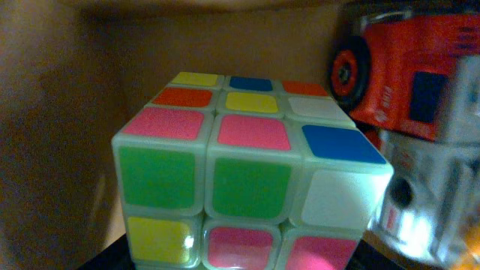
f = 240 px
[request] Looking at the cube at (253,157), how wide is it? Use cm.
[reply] 1.8
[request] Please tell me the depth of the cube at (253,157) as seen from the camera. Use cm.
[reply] 4.7
